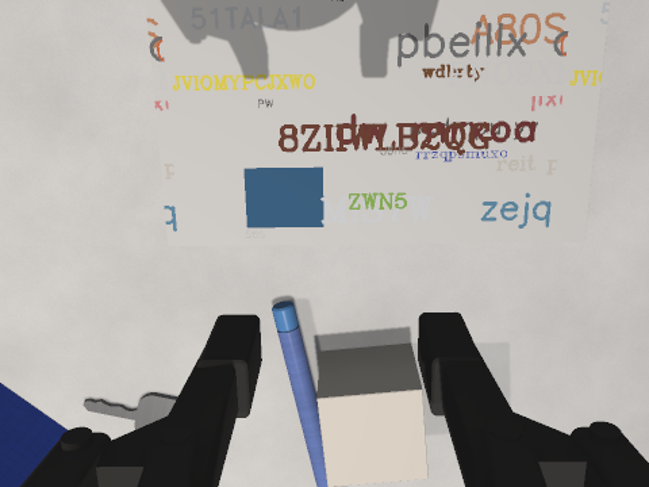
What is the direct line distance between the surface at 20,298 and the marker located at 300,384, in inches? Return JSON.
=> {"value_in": 6}
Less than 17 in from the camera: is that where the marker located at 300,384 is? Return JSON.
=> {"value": true}
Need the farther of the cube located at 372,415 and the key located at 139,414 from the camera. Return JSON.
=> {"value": "key"}
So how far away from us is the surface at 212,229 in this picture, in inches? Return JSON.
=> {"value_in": 13}
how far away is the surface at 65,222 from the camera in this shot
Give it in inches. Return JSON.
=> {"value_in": 13}
